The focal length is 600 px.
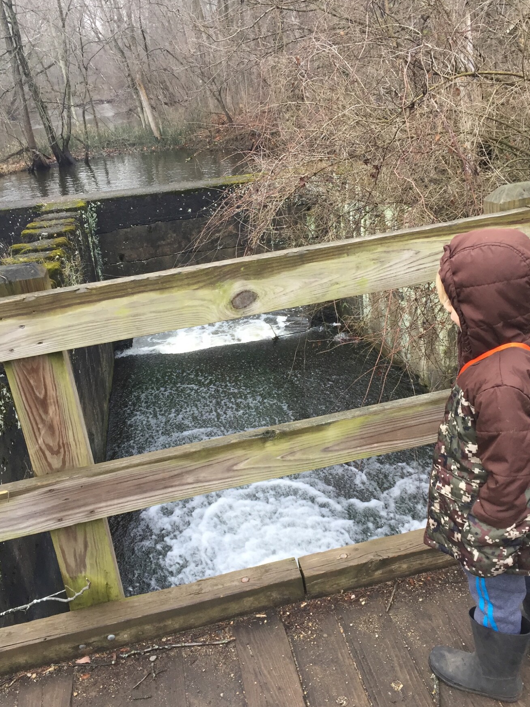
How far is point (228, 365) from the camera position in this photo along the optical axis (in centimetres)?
811

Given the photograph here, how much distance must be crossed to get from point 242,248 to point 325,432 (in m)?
7.98

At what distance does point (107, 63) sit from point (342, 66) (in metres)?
22.3

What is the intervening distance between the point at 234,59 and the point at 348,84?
7.51 m

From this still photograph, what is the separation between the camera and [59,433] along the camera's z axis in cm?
180

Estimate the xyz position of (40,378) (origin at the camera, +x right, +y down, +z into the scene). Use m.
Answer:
(-0.65, 0.07, 1.73)

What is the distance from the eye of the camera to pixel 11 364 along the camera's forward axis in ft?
5.60

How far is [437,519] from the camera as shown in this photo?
1.65m

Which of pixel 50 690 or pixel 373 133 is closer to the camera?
pixel 50 690

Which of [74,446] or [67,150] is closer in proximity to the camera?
[74,446]

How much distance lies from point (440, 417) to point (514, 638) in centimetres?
73

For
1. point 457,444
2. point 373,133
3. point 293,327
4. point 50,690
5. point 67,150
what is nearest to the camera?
point 457,444

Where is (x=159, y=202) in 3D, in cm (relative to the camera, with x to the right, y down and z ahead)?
(-165, -237, 944)

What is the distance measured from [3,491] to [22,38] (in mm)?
24848

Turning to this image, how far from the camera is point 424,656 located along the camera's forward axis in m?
1.84

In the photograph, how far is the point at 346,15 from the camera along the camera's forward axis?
5579 millimetres

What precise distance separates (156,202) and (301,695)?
858 centimetres

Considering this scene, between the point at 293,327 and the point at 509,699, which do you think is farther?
the point at 293,327

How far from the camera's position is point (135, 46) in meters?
21.8

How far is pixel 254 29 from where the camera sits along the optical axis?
795cm

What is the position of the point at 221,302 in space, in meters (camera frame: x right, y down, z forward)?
(-0.13, -0.15, 1.78)

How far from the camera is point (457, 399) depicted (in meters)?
1.56

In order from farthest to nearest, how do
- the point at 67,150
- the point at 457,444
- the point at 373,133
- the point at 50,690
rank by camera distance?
the point at 67,150
the point at 373,133
the point at 50,690
the point at 457,444
